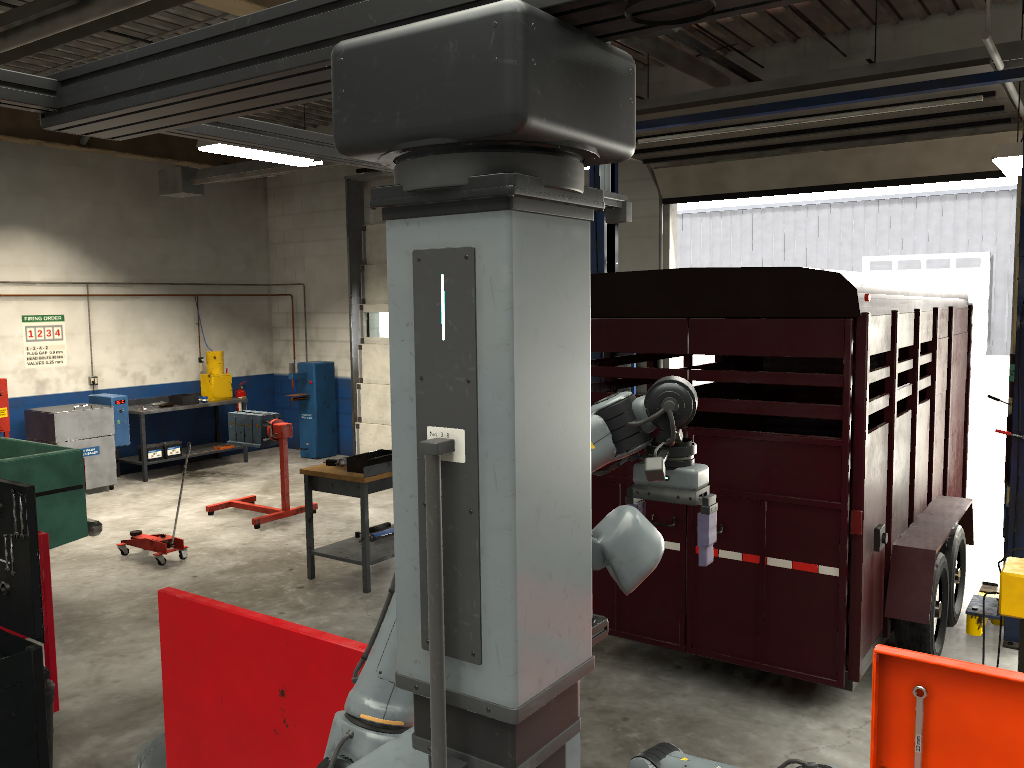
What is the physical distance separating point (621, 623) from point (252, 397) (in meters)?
9.100

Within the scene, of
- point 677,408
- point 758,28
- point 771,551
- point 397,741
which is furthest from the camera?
point 758,28

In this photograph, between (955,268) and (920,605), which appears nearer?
(920,605)

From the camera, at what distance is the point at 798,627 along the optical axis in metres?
4.431

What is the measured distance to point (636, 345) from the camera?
15.796 ft

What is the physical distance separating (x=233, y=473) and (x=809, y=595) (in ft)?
27.965

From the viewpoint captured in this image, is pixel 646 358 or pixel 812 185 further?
pixel 812 185

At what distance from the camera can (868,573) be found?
14.819 feet

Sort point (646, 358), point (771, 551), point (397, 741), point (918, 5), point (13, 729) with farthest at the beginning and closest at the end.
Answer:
point (918, 5)
point (646, 358)
point (771, 551)
point (13, 729)
point (397, 741)

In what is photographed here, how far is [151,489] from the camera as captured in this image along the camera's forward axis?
33.821 feet

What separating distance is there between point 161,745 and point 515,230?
2.552 m

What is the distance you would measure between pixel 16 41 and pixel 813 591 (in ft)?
17.767

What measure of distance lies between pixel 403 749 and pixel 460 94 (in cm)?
71.2

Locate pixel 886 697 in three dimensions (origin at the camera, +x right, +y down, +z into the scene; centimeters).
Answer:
(62.7, 52.5, 146.0)

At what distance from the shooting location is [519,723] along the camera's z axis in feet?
2.761

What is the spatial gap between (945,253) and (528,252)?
35.701m

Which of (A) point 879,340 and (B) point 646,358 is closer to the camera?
(A) point 879,340

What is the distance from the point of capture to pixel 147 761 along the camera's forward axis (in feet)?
8.651

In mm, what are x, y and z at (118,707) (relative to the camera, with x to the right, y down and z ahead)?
(-2122, 1745, 4704)

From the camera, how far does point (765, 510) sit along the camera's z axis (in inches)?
175.98

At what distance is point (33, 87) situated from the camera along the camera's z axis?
117.1 centimetres

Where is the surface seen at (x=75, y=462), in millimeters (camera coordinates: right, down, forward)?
(-3150, 567, 6295)

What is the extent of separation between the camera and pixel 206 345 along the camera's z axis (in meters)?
11.873
